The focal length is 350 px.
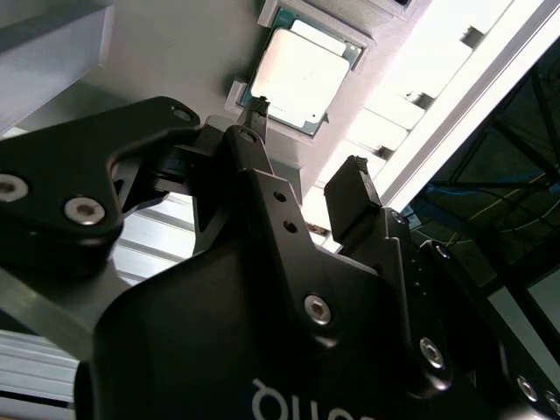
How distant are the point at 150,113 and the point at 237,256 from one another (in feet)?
0.172

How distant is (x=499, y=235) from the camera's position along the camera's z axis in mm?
1382

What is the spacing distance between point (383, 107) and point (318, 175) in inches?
2.33

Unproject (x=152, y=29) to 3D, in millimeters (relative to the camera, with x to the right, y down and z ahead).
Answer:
(-64, -92, 177)

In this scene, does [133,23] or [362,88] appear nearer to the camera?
[133,23]

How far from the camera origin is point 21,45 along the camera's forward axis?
0.112 meters

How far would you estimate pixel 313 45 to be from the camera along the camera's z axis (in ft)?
0.553

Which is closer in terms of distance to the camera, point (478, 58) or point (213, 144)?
point (213, 144)

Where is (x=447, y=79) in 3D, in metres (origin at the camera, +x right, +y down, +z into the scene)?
(0.099, -0.076, 0.201)

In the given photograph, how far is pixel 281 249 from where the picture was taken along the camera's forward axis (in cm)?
7.7

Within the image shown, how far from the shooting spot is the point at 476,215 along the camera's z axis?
1308mm

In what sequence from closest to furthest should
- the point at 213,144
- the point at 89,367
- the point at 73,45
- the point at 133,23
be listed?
the point at 89,367 < the point at 213,144 < the point at 73,45 < the point at 133,23

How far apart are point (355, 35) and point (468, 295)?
0.423 feet

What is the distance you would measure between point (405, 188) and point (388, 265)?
16.1 cm

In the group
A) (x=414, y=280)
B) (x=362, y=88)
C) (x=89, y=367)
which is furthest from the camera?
(x=362, y=88)

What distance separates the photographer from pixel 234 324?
2.61 inches

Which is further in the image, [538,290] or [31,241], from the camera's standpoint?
[538,290]

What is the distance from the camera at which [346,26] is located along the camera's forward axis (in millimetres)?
166

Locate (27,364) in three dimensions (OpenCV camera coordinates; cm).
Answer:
(-29.6, 18.4, 40.4)

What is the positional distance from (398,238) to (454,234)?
143.2 cm

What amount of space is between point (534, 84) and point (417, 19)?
0.979 m

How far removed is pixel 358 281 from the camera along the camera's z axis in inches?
3.64

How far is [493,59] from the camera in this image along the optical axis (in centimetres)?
19.3
